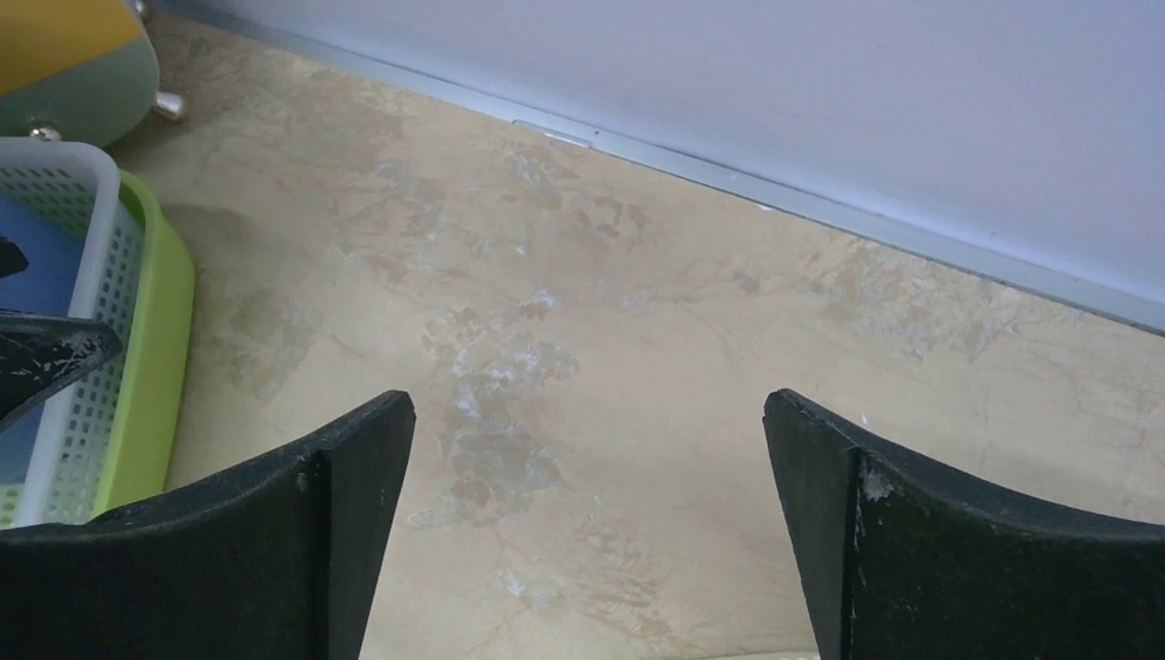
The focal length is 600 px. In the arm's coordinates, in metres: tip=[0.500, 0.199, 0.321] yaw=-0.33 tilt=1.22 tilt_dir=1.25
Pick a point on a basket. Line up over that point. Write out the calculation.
Basket: at (99, 461)
Where the gripper would land: (605, 490)
Error right in the picture: about -0.323 m
Error up in the picture: about 0.012 m
Picture right, in the arm's axes = (cos(yaw), sin(yaw)) = (cos(-0.33), sin(-0.33)) = (0.946, -0.324)
Picture up, in the arm's axes = (-sin(yaw), cos(yaw)) = (0.324, 0.946)
Move = error right * picture right + error up * picture up = -0.323 * (0.946, -0.324) + 0.012 * (0.324, 0.946) = (-0.302, 0.116) m
Goal = tip + move = (0.500, 0.199) + (-0.302, 0.116) = (0.198, 0.315) m
Length of the move = sqrt((-0.302)^2 + 0.116^2) = 0.324 m
Already lined up (within 0.02 m)? 0.324 >= 0.02, so no
